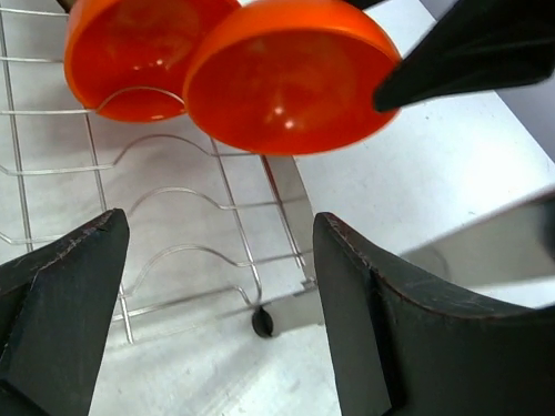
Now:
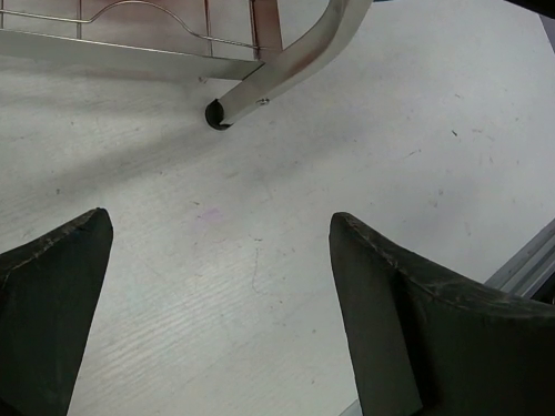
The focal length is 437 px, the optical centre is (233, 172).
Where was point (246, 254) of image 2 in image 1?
out of view
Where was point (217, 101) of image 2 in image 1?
[262, 309]
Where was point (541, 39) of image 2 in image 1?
[518, 128]
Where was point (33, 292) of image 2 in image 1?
on the gripper
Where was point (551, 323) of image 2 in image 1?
on the gripper
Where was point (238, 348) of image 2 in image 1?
out of view
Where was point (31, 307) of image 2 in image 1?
on the gripper
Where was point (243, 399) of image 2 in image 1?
out of view
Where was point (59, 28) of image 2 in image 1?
hidden
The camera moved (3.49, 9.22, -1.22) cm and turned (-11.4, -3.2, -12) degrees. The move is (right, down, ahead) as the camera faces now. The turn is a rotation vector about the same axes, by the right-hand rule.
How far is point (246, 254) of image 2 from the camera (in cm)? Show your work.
Same point in image 1: out of view, so can't triangulate
Depth by eye ≈ 32.8 cm
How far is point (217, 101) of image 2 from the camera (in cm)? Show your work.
Same point in image 1: (262, 309)
Lens distortion: small
Without the rotation = (262, 309) rotated by (11.4, 3.2, 12) degrees = (266, 224)
Shift in y = 224 - 101 = 123 px
Pixels from centre = 224 - 172 = 52 px
Depth = (focal length * move down - pixels from centre * move ahead) / shift = (437 * 9.22 - 52 * (-1.22)) / 123 = (4029.14 - (-63.44)) / 123 = 4092.58 / 123 = 33.3 cm
